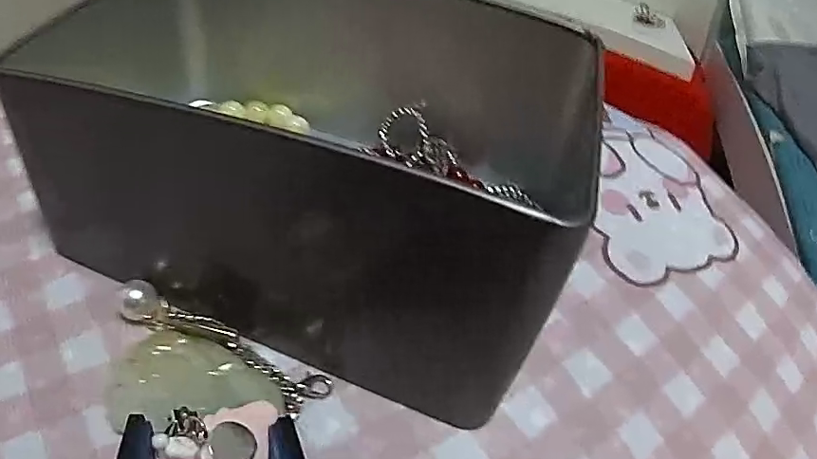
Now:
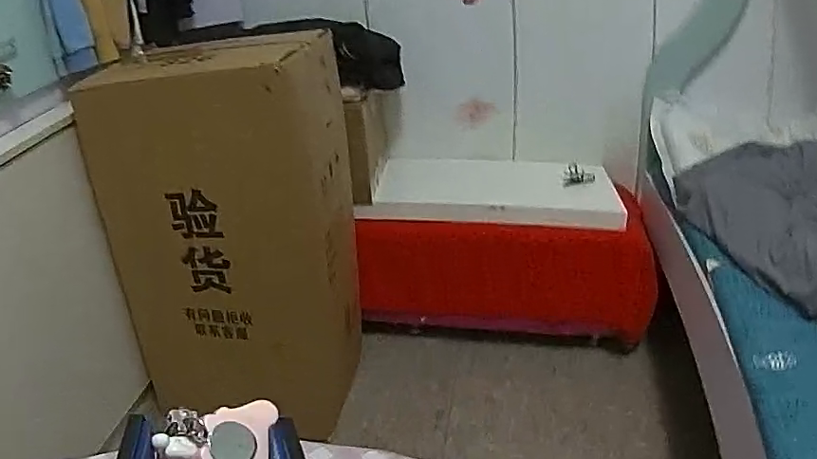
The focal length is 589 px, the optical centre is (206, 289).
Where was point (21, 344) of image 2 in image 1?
hidden
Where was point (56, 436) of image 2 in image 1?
hidden
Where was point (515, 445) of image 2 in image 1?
hidden
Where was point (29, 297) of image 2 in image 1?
[55, 0]
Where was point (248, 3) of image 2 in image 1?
out of view
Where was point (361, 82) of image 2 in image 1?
out of view
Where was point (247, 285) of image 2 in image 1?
hidden
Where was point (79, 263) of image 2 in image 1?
out of view
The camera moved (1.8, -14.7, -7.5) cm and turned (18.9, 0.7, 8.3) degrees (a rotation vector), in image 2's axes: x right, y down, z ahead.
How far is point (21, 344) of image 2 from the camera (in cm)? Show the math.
In image 1: hidden, so can't triangulate
Estimated depth: about 103.2 cm
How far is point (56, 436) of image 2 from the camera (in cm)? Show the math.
In image 1: hidden, so can't triangulate
Estimated depth: about 113.9 cm
